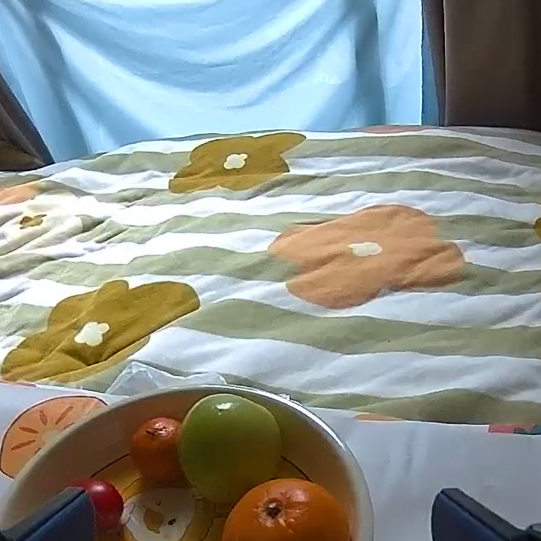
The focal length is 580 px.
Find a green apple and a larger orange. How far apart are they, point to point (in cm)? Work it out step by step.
Green apple: pixel (227, 436), depth ≈ 28.6 cm
Larger orange: pixel (288, 531), depth ≈ 23.7 cm
Difference across the image ≈ 4.4 cm
Depth difference = 28.6 - 23.7 = 4.9 cm
Total distance = √(difference across the image² + depth difference²) = √(4.4² + 4.9²) = 6.6 cm
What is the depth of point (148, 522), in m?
0.306
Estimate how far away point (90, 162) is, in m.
1.319
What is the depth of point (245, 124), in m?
1.537
